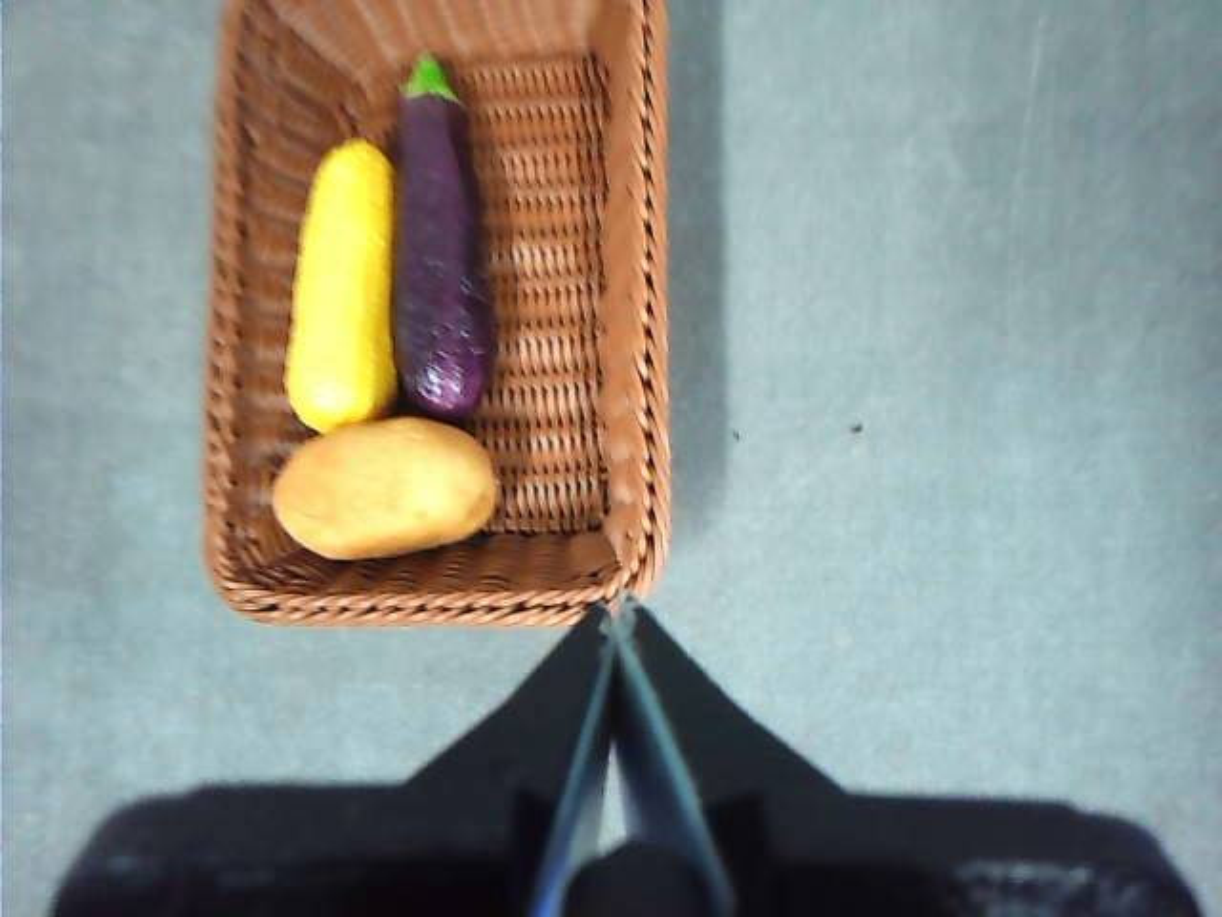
Which spans more at its longest, the yellow corn cob or the orange-brown potato?
yellow corn cob
What's the z-distance of the basket from the camera in centimetres?
34.1
Not the length, the width: how wide is the yellow corn cob in centimetres?
4.2
The orange-brown potato: how wide in centimetres?
5.5
how far away is the orange-brown potato from the camera in this shot
I need it in centimetres.
33.4
What depth would a depth sensor at the camera report for the dark purple eggplant in centimetres?
36.8
